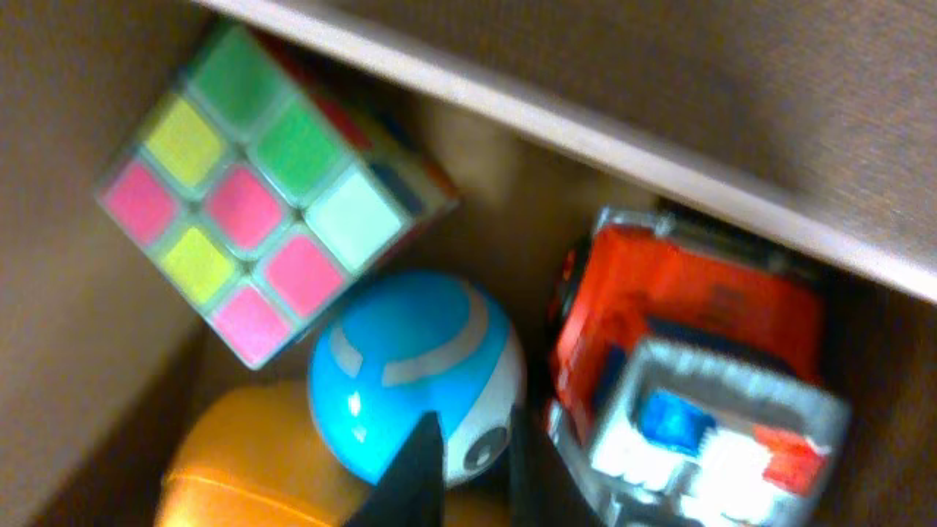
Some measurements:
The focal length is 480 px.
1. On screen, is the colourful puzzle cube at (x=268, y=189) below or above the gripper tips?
Above.
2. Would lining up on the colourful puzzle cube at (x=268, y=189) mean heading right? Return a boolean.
False
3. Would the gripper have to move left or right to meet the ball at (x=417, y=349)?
Left.
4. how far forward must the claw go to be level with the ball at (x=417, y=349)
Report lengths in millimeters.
~30 millimeters.
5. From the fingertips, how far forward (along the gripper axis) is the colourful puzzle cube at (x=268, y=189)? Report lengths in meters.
~0.041 meters.
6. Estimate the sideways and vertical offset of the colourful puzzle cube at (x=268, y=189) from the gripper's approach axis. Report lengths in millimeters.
Left 48 millimeters, up 39 millimeters.
